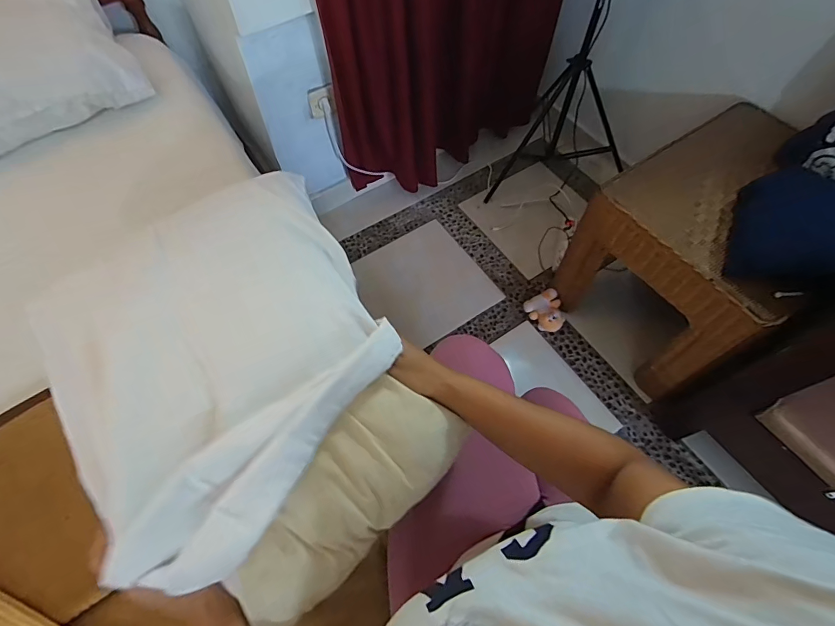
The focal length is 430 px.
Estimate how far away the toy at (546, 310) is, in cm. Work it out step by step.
Edge pixels: (536, 295), (556, 331)
Actual size ≈ 12.5 cm
Size in the image = √((556 - 536)² + (331 - 295)²) = 41 px
Depth = focal length × actual size / size in the image = 430 × 12.5 / 41 = 131.1 cm
